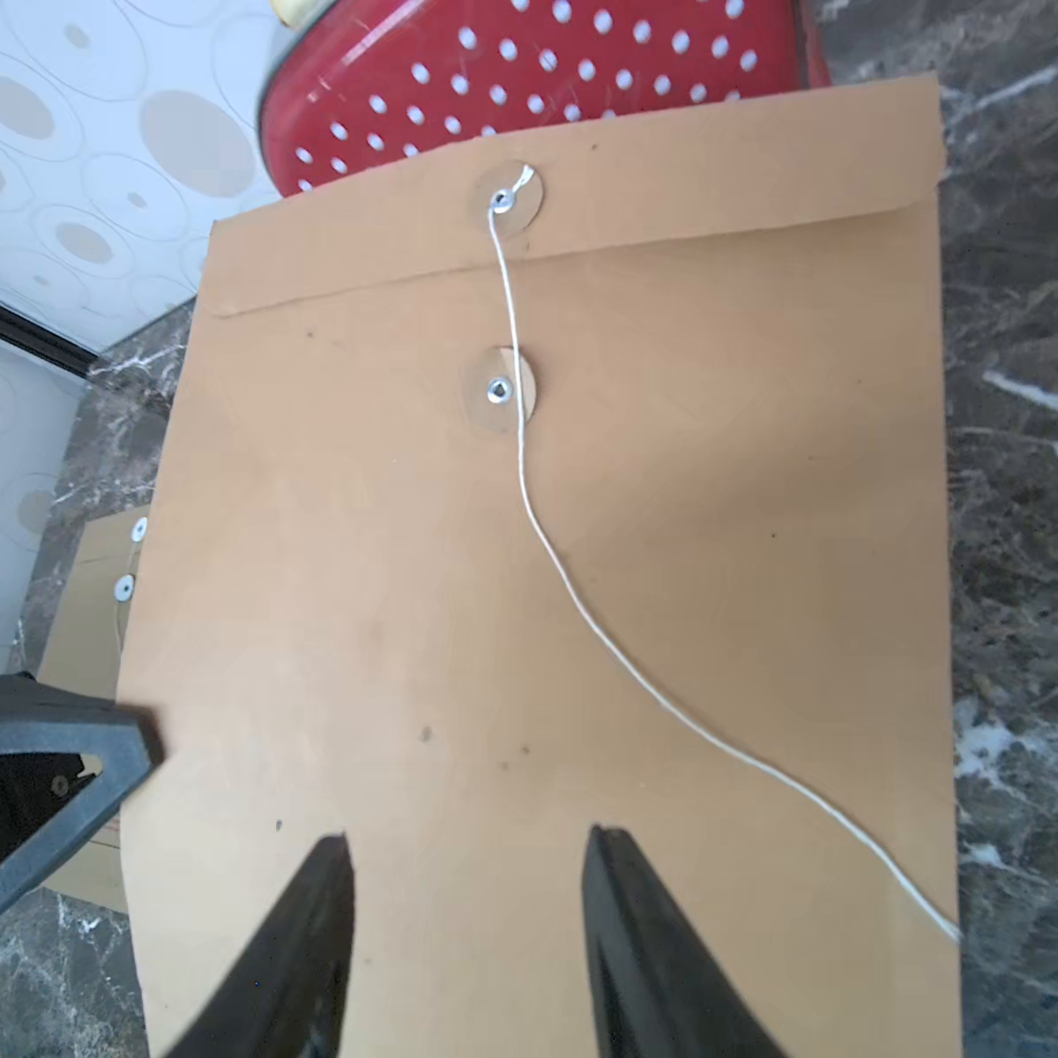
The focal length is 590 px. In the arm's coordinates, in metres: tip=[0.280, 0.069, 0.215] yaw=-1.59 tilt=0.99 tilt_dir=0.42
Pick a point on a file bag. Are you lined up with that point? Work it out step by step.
File bag: pixel (543, 622)
Where the gripper would land if it went straight down: (729, 820)
Gap right in the image ≈ -0.010 m
Gap up in the image ≈ 0.048 m
Image right, in the arm's axes = (cos(yaw), sin(yaw)) = (cos(-1.59), sin(-1.59)) = (-0.019, -1.000)
Image up, in the arm's axes = (-sin(yaw), cos(yaw)) = (1.000, -0.019)
Move = gap right * image right + gap up * image up = -0.010 * (-0.019, -1.000) + 0.048 * (1.000, -0.019) = (0.048, 0.009) m
Target = tip + move = (0.280, 0.069) + (0.048, 0.009) = (0.328, 0.078) m
Distance to move = sqrt(0.048^2 + 0.009^2) = 0.049 m
Lined up (within 0.02 m)? 0.049 >= 0.02, so no
